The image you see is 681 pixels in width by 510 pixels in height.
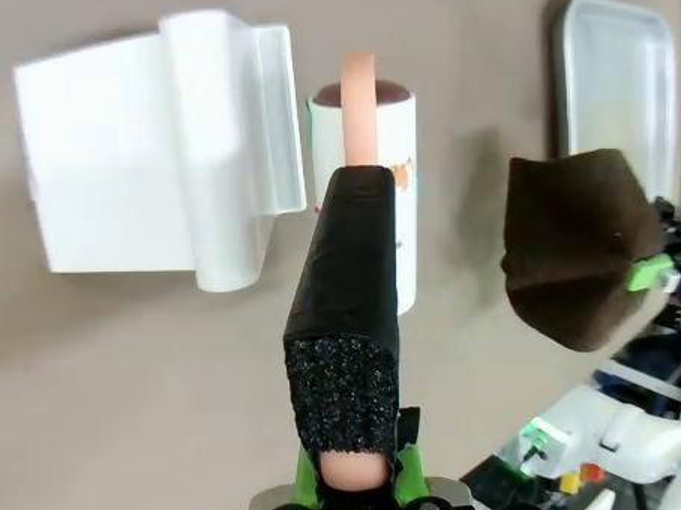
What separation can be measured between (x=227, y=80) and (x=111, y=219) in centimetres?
8.6

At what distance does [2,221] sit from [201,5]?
0.494ft

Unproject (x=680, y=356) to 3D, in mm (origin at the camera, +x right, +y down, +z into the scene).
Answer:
(1416, 402, 1932)

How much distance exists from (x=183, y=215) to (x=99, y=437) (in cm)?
15.6

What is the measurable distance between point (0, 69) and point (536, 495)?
3.045 feet

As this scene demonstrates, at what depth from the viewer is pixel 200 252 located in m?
0.209

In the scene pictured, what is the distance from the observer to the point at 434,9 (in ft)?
1.185

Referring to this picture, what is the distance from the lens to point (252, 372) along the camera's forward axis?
33.7 cm

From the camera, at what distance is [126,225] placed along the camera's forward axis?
22.7 centimetres

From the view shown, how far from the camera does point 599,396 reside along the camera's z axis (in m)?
0.815

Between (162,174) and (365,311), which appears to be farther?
(162,174)

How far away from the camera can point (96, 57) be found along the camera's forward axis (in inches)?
7.98

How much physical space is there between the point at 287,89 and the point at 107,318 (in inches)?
6.24

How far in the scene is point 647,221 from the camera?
338 mm

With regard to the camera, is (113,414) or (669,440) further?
(669,440)

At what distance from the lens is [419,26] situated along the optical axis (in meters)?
0.356

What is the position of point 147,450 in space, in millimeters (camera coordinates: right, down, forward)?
(-117, 119, 303)

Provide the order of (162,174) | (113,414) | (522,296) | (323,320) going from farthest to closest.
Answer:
(522,296) → (113,414) → (162,174) → (323,320)

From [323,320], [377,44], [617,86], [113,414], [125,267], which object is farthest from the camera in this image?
[617,86]

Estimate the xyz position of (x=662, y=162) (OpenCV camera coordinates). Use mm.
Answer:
(441, -129, 650)

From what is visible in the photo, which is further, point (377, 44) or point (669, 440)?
point (669, 440)

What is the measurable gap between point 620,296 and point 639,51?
398 mm

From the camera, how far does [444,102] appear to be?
15.22 inches
